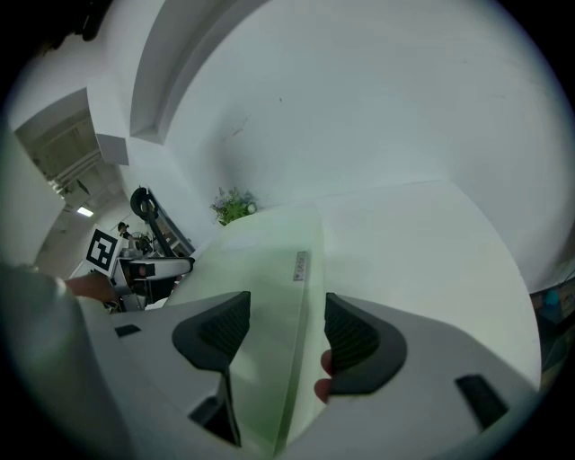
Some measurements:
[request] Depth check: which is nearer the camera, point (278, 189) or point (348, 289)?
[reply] Point (348, 289).
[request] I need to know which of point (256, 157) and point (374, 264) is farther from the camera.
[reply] Point (256, 157).
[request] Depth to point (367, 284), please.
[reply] ~154 millimeters.
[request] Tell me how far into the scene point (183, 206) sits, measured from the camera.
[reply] ~692 millimeters.
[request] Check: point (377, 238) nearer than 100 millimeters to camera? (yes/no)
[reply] No.
